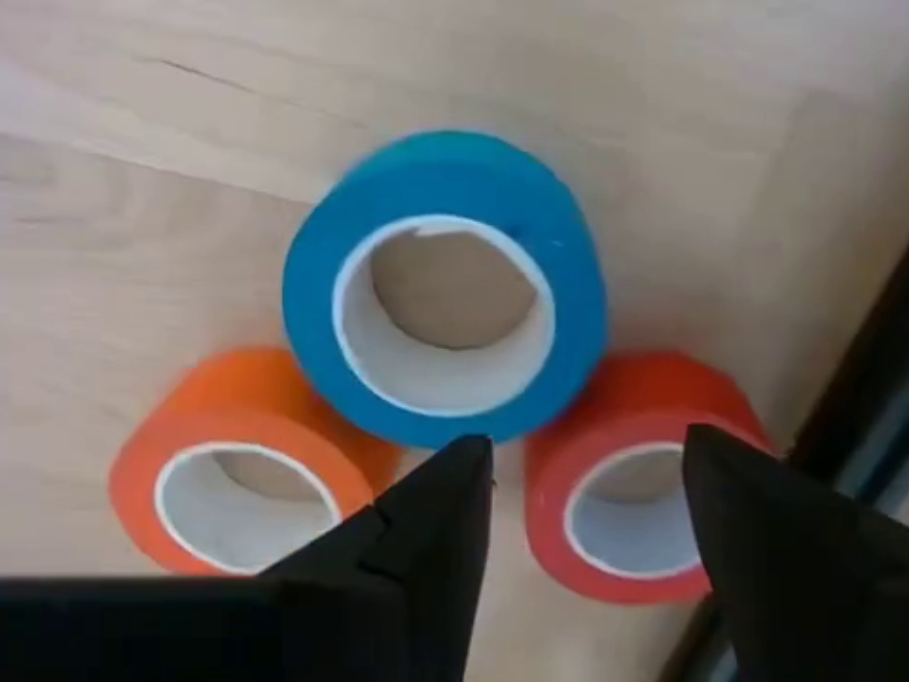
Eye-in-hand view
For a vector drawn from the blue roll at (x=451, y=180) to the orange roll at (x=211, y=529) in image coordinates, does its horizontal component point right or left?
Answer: left
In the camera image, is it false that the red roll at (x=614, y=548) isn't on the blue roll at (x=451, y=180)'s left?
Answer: no
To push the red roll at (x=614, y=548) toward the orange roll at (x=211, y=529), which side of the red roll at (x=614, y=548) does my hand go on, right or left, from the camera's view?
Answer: right
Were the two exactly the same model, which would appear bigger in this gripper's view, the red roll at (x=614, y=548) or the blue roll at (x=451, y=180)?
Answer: the blue roll
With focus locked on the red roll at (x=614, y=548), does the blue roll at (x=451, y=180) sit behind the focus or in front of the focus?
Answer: in front of the focus
